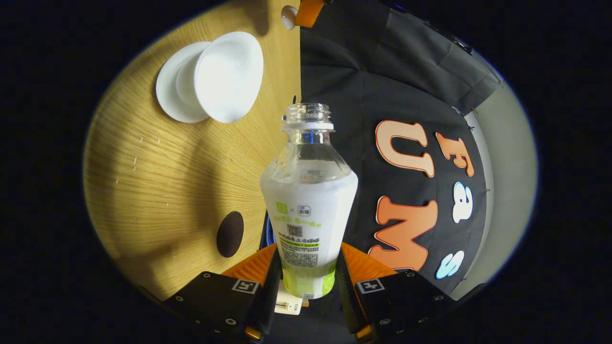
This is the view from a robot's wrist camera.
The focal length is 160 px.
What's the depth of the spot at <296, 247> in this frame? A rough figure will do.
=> 8 cm
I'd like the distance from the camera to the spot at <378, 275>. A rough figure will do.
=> 7 cm
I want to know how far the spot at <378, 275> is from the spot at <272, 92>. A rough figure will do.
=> 42 cm
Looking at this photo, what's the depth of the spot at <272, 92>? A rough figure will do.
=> 32 cm
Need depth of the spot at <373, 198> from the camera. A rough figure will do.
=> 50 cm
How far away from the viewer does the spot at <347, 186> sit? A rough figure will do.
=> 7 cm
